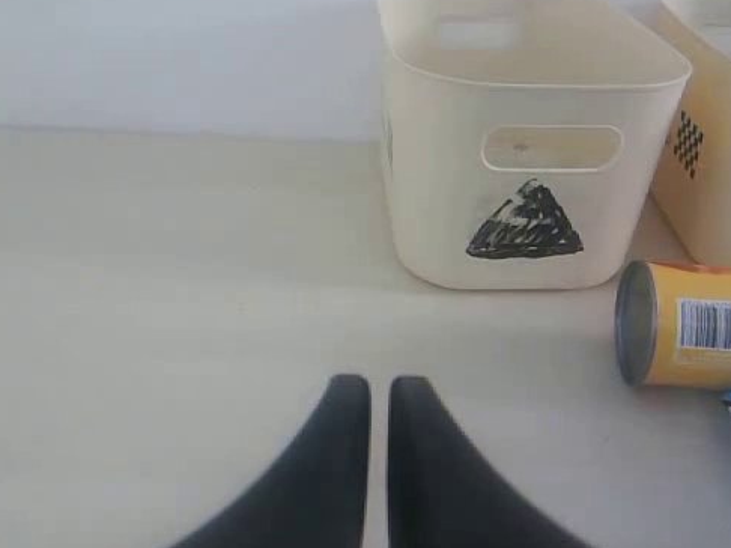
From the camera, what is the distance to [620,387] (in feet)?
1.349

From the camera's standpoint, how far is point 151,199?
1.927 feet

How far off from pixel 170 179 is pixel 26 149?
0.145 meters

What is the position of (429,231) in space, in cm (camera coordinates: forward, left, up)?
(46.7, -4.1, 2.7)

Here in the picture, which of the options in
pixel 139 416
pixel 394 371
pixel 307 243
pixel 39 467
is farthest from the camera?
pixel 307 243

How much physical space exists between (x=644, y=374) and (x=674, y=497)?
6.4 centimetres

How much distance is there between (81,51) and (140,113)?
7.0 cm

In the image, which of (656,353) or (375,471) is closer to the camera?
(375,471)

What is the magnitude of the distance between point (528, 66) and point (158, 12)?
1.059 ft

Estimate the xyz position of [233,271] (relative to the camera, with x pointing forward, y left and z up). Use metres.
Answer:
(0.502, 0.089, 0.002)

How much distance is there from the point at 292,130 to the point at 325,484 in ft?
2.103

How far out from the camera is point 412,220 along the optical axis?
47.5 centimetres

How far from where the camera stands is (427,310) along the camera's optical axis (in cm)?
47.0

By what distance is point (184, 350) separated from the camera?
431mm

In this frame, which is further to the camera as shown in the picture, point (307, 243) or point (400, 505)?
point (307, 243)

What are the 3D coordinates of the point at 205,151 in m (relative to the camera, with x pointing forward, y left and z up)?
(0.669, 0.144, 0.110)

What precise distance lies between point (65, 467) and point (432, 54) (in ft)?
1.468

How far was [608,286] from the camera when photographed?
49.8 centimetres

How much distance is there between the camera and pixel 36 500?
1.119 feet

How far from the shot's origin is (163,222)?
55.8cm

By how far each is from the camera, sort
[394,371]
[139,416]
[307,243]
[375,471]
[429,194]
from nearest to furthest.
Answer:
[375,471] → [139,416] → [394,371] → [429,194] → [307,243]

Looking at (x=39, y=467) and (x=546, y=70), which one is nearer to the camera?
(x=39, y=467)

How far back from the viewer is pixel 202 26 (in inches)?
25.38
